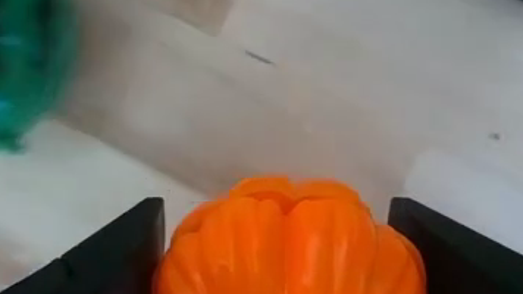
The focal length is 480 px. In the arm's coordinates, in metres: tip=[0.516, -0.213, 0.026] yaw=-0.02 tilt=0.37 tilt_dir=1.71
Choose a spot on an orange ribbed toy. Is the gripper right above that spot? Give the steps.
Orange ribbed toy: at (285, 284)
Where the gripper would land: (288, 224)
Error right in the picture ≈ -0.001 m
Error up in the picture ≈ -0.004 m
Picture right, in the arm's axes = (cos(yaw), sin(yaw)) = (cos(-0.02), sin(-0.02)) = (1.000, -0.020)
Picture up, in the arm's axes = (-sin(yaw), cos(yaw)) = (0.020, 1.000)
Move = error right × picture right + error up × picture up = -0.001 × (1.000, -0.020) + (-0.004) × (0.020, 1.000) = (-0.001, -0.004) m
New position = tip + move = (0.516, -0.213) + (-0.001, -0.004) = (0.515, -0.217) m
Length of the move = √((-0.001)² + (-0.004)²) = 0.004 m
Lined up (within 0.02 m)? 0.004 < 0.02, so yes
